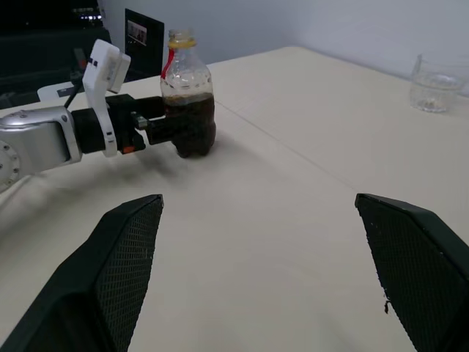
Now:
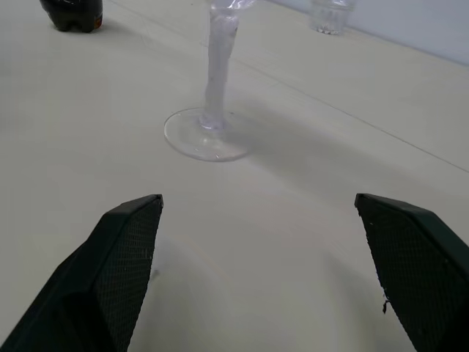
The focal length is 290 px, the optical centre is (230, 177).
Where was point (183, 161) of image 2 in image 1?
[299, 315]
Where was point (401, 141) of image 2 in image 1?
out of view
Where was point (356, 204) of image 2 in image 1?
on the gripper
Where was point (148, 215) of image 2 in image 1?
on the gripper
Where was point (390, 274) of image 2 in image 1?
on the gripper
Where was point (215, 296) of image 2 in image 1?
out of view
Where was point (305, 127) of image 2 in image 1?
hidden
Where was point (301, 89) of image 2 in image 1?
hidden
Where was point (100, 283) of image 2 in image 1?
on the gripper
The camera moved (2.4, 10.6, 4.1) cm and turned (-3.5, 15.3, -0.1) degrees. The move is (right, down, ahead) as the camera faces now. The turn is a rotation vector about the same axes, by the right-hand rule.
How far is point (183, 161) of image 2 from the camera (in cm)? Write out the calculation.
Match in image 1: (299, 315)
Lens distortion: small
Corrected for the turn = (299, 315) rotated by (3.5, -15.3, 0.1) degrees = (219, 291)
Shift in y = 291 - 161 = 130 px
Pixels from centre = 291 - 177 = 114 px
Depth = (focal length * move down - pixels from centre * move ahead) / shift = (290 * 10.6 - 114 * 4.1) / 130 = (3074 - 467.4) / 130 = 2606.6 / 130 = 20.1 cm
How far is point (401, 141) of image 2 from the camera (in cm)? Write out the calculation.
Match in image 1: out of view, so can't triangulate
Depth by eye ≈ 26.1 cm
